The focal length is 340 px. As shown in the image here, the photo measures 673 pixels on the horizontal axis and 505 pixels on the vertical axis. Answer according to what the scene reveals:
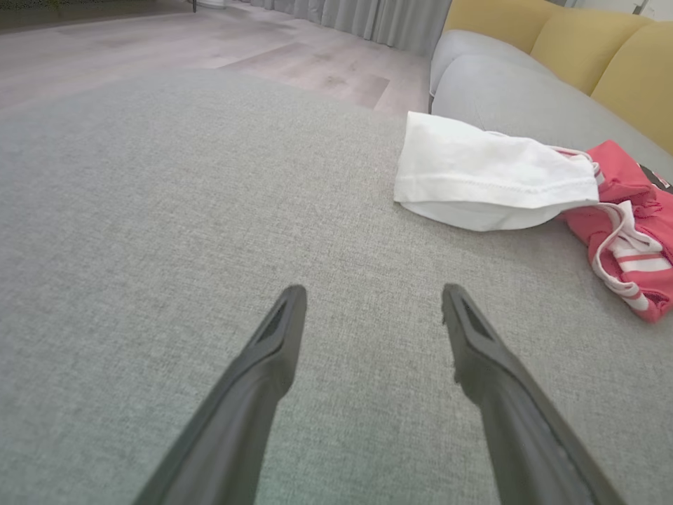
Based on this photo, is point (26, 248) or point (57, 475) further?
point (26, 248)

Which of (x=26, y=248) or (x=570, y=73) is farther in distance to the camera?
(x=570, y=73)

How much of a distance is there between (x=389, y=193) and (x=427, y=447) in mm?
165

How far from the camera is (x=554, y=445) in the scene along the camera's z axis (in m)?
0.056

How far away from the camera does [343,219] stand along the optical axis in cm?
21.4

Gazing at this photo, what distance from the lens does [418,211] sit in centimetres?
22.9

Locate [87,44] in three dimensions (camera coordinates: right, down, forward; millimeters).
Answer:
(-1030, -861, 1511)

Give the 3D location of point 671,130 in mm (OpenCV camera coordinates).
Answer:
(908, -336, 832)

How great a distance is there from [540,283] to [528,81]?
1.011 m

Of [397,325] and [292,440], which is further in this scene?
[397,325]

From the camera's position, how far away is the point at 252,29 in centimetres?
244.0

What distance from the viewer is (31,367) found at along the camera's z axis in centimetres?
13.3

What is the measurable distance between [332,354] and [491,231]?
0.146 metres

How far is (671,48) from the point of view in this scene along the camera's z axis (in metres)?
0.940

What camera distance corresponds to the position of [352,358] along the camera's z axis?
0.488ft

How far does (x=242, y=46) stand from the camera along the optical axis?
2.000 metres

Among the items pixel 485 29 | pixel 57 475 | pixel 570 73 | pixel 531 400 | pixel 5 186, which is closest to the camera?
pixel 531 400

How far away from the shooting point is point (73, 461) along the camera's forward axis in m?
0.116

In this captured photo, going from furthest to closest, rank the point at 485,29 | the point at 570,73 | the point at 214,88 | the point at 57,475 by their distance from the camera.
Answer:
the point at 485,29 > the point at 570,73 > the point at 214,88 > the point at 57,475

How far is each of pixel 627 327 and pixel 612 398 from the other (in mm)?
56

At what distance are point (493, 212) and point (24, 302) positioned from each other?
241 millimetres

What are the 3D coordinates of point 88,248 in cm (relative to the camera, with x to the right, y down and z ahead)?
(-11.8, -0.2, 17.4)

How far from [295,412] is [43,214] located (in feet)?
0.539
